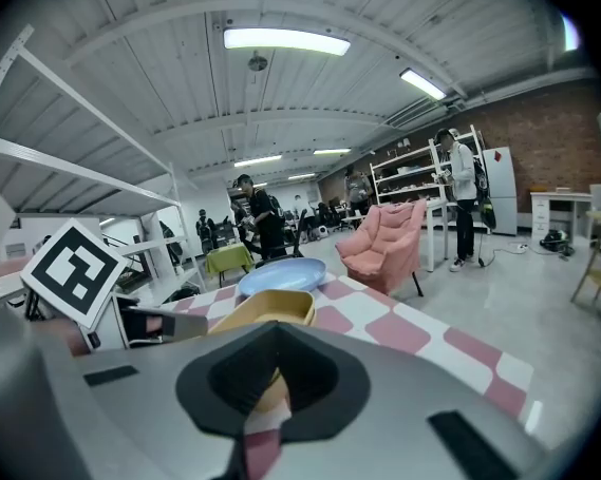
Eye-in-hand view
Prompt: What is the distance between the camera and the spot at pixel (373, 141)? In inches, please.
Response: 174.1in.

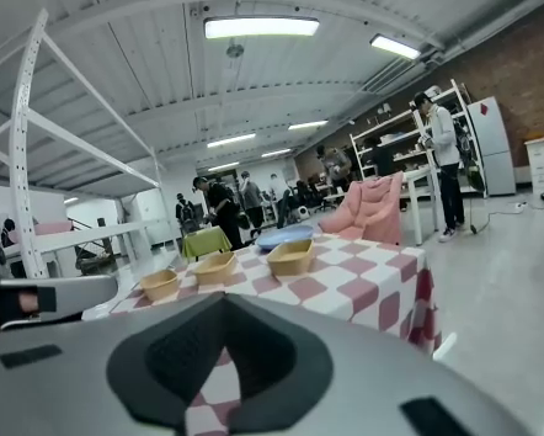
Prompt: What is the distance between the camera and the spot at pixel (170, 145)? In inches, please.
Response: 155.5in.

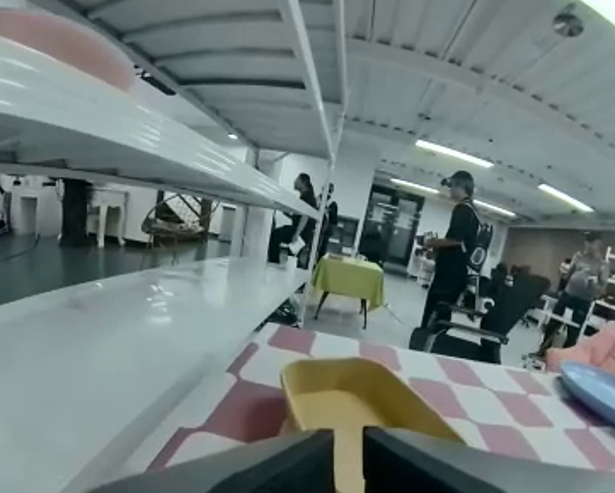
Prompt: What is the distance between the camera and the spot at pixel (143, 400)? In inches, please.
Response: 12.4in.

